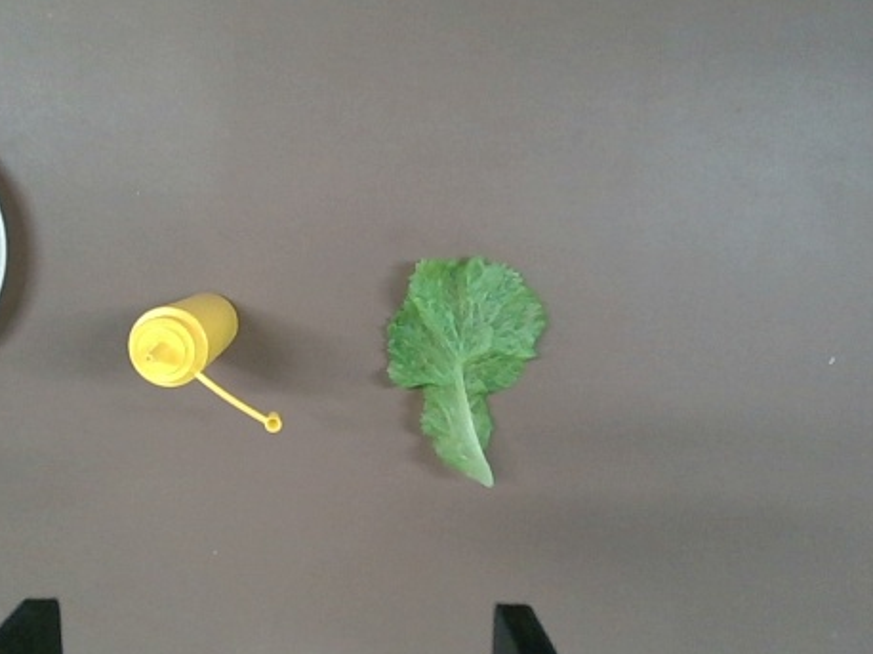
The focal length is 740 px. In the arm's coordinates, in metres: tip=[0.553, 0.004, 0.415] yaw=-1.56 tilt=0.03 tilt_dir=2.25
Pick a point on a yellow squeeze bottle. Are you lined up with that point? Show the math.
Yellow squeeze bottle: at (178, 338)
Spot straight below the gripper: (326, 356)
Error right in the image ≈ -0.082 m
Error up in the image ≈ 0.033 m
Image right, in the arm's axes = (cos(yaw), sin(yaw)) = (cos(-1.56), sin(-1.56)) = (0.011, -1.000)
Image up, in the arm's axes = (-sin(yaw), cos(yaw)) = (1.000, 0.011)
Move = error right × image right + error up × image up = -0.082 × (0.011, -1.000) + 0.033 × (1.000, 0.011) = (0.032, 0.082) m
Target = tip + move = (0.553, 0.004) + (0.032, 0.082) = (0.585, 0.086) m
Length of the move = √(0.032² + 0.082²) = 0.088 m
Lined up (within 0.02 m)? 0.088 ≥ 0.02, so no
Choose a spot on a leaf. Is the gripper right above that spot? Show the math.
Leaf: at (469, 321)
Spot straight below the gripper: (326, 356)
Error right in the image ≈ 0.108 m
Error up in the image ≈ 0.029 m
Image right, in the arm's axes = (cos(yaw), sin(yaw)) = (cos(-1.56), sin(-1.56)) = (0.011, -1.000)
Image up, in the arm's axes = (-sin(yaw), cos(yaw)) = (1.000, 0.011)
Move = error right × image right + error up × image up = 0.108 × (0.011, -1.000) + 0.029 × (1.000, 0.011) = (0.030, -0.108) m
Target = tip + move = (0.553, 0.004) + (0.030, -0.108) = (0.583, -0.104) m
Length of the move = √(0.030² + (-0.108)²) = 0.112 m
Lined up (within 0.02 m)? 0.112 ≥ 0.02, so no
